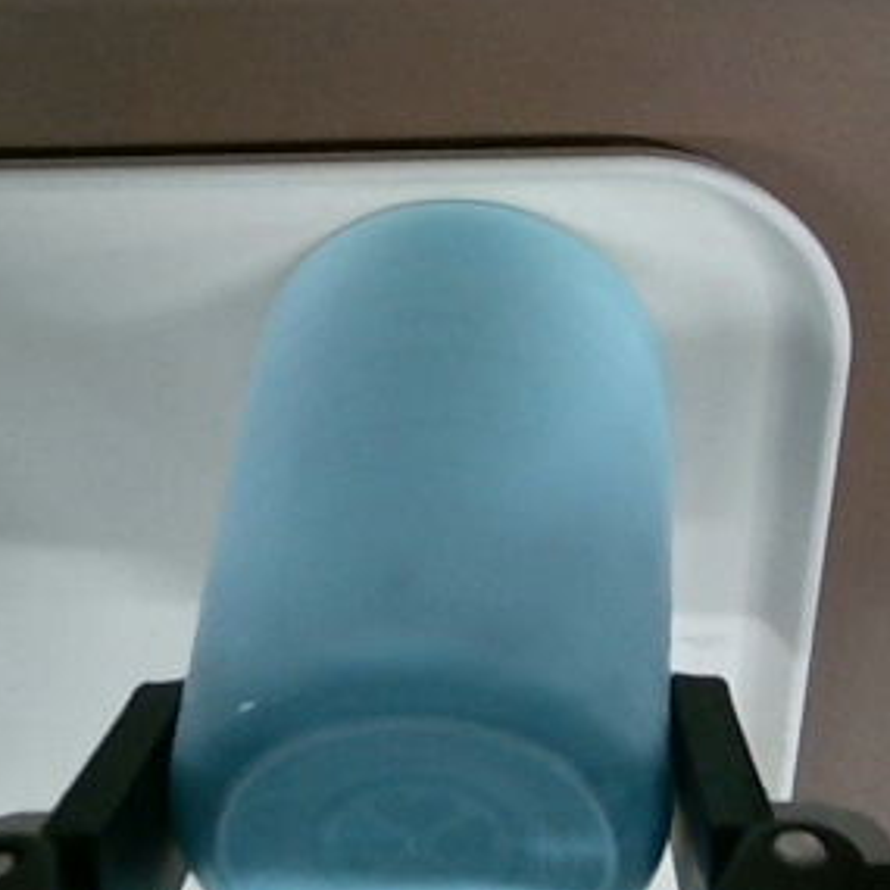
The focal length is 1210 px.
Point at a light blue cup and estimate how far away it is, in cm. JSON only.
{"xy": [426, 776], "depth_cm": 12.3}
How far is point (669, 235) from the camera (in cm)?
18.9
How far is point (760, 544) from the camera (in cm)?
21.7
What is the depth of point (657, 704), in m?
0.136
